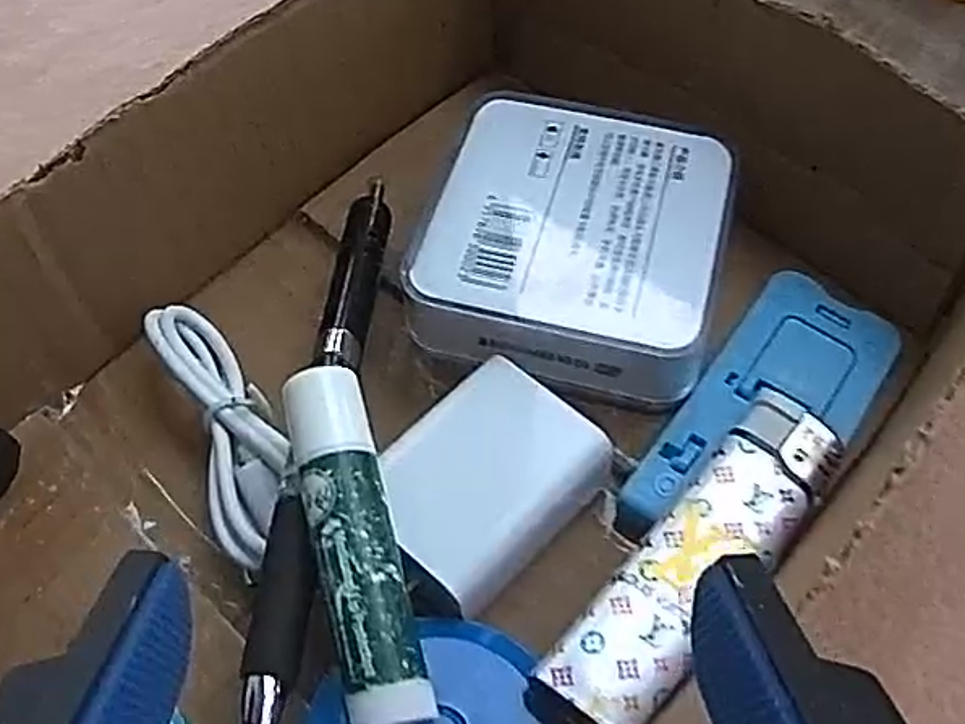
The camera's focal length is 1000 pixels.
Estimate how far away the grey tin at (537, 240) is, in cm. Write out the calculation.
True size ≈ 6.8 cm
Endpoints: (423, 213), (714, 282)
Apparent size = √((714 - 423)² + (282 - 213)²) = 299 px
Distance from the camera = focal length · true size / apparent size = 1000 · 6.8 / 299 = 22.7 cm
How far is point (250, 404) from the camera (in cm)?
22.1
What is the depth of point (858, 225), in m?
0.231
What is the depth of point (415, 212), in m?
0.264
